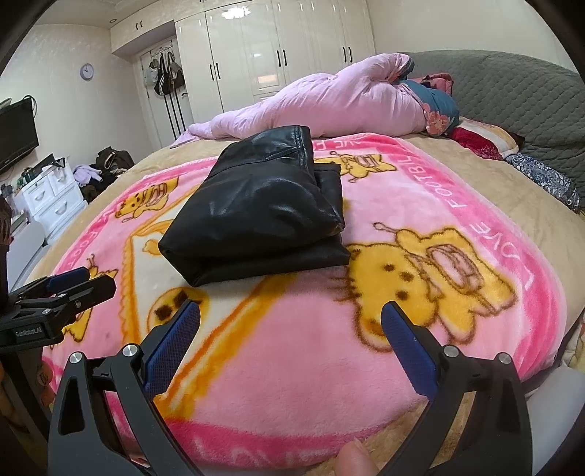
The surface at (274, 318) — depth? around 8.3 in
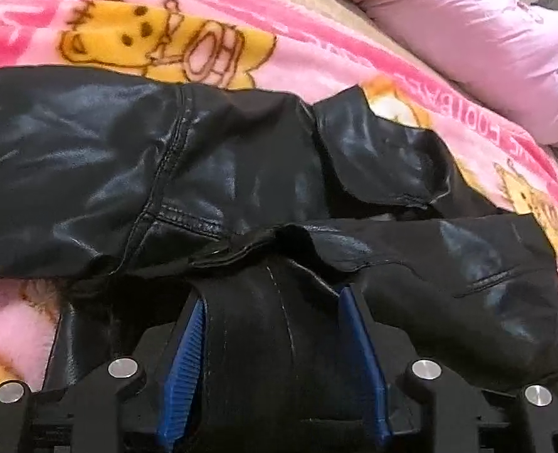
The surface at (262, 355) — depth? around 5.8 in
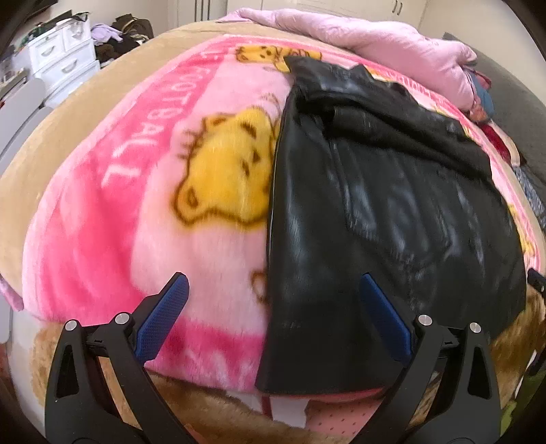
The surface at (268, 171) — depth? around 6.9 in
